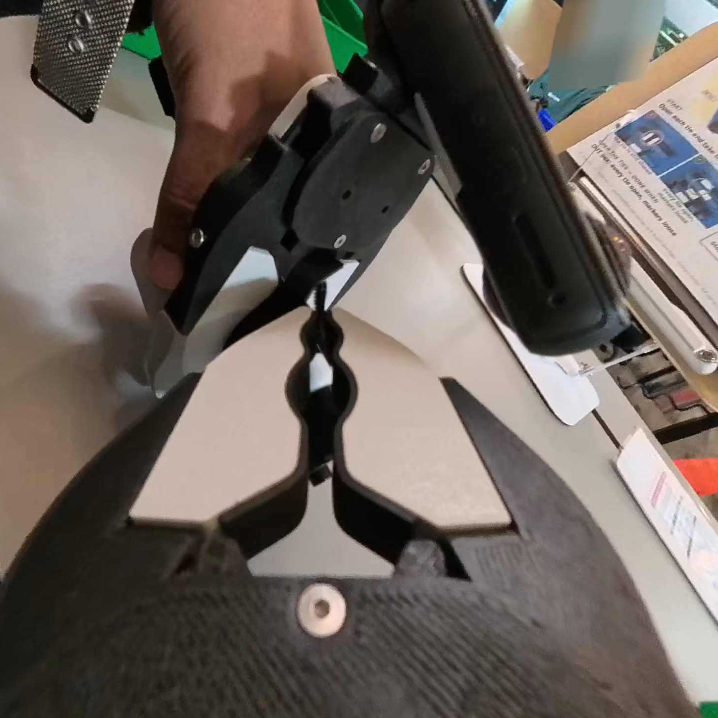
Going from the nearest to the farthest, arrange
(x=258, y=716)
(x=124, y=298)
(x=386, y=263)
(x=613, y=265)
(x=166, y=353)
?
(x=258, y=716)
(x=613, y=265)
(x=166, y=353)
(x=124, y=298)
(x=386, y=263)

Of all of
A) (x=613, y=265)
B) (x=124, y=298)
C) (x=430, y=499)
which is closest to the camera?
(x=430, y=499)

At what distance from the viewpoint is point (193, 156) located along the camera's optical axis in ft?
0.40

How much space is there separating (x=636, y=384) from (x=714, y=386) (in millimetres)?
3830

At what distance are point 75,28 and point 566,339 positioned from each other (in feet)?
0.55

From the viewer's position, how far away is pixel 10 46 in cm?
22.0

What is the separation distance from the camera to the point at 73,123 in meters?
0.23

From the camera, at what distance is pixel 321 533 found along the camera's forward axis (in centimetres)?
20.8

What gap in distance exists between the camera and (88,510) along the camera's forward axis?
6.4cm

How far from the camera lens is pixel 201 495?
0.223 feet

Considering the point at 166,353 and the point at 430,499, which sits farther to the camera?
the point at 166,353

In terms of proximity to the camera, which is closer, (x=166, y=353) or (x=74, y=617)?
(x=74, y=617)

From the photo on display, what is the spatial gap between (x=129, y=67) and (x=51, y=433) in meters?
0.30

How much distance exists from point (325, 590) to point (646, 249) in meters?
0.45

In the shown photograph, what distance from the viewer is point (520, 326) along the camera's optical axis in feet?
0.34

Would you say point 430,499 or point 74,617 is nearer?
point 74,617

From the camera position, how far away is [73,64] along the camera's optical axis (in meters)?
0.11

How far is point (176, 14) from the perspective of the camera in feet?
0.35

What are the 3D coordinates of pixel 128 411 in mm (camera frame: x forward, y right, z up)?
(172, -104, -23)

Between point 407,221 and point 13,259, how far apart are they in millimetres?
402

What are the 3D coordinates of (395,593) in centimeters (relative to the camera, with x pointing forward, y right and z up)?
(5.5, 0.4, -3.0)

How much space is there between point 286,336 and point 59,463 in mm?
112

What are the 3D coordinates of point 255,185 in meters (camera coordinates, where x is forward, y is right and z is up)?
(0.106, -0.029, 0.049)
